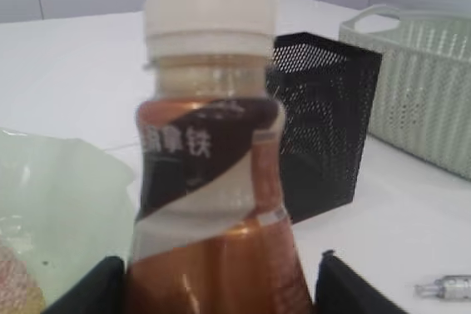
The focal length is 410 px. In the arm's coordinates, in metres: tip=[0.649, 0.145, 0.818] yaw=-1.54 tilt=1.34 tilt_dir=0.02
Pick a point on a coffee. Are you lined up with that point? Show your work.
Coffee: pixel (213, 244)
Spot straight below the gripper: (221, 288)
Error right in the image ≈ -0.003 m
Error up in the image ≈ -0.017 m (as if seen from straight overhead; perspective puts the point's pixel above the landing spot)
Image right, in the arm's axes = (cos(yaw), sin(yaw)) = (cos(-1.54), sin(-1.54)) = (0.031, -1.000)
Image up, in the arm's axes = (-sin(yaw), cos(yaw)) = (1.000, 0.031)
Move = error right × image right + error up × image up = -0.003 × (0.031, -1.000) + (-0.017) × (1.000, 0.031) = (-0.017, 0.002) m
New position = tip + move = (0.649, 0.145) + (-0.017, 0.002) = (0.632, 0.147) m
Length of the move = √((-0.017)² + 0.002²) = 0.017 m
Lined up (within 0.02 m)? 0.017 < 0.02, so yes
